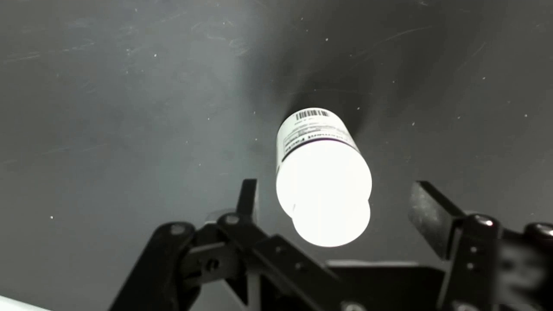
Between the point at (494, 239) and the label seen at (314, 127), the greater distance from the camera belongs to the label seen at (314, 127).
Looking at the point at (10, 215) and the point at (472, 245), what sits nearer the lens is the point at (472, 245).
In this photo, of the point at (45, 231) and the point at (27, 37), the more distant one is the point at (45, 231).
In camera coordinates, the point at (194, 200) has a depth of 27.8 cm.
